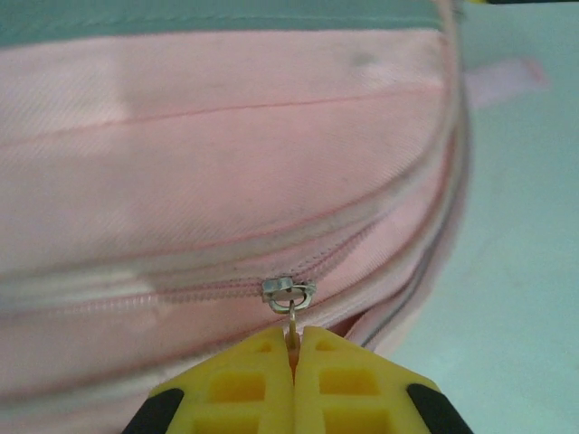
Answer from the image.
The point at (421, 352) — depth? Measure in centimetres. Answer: ~22.5 cm
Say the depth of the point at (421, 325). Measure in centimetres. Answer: ~22.7 cm
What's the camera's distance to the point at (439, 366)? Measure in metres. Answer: ~0.226 m
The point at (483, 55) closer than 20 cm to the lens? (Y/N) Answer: N
